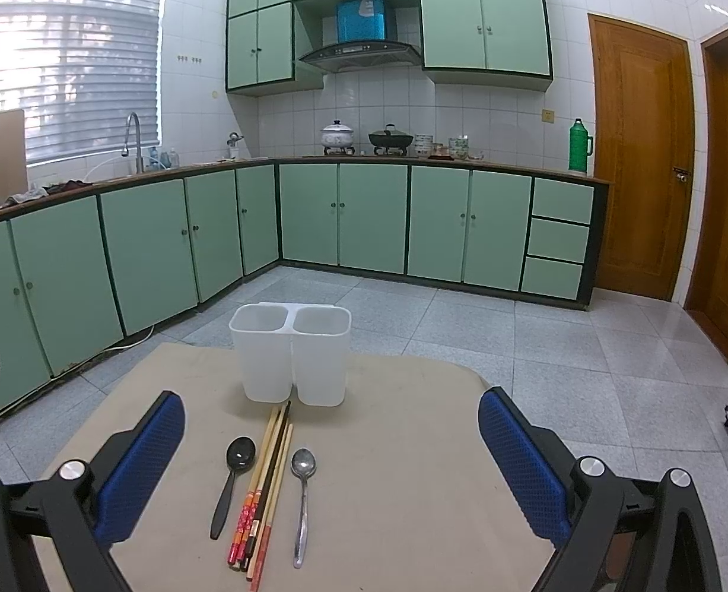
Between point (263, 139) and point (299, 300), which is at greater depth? Point (263, 139).
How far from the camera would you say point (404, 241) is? 225 cm.
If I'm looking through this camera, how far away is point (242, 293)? 215 cm.
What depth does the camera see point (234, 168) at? 197 cm.
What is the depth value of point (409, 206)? 216 cm.
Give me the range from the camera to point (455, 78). 205 cm.
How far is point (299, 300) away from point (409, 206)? 86 cm.
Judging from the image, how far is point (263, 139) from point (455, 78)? 174 cm.
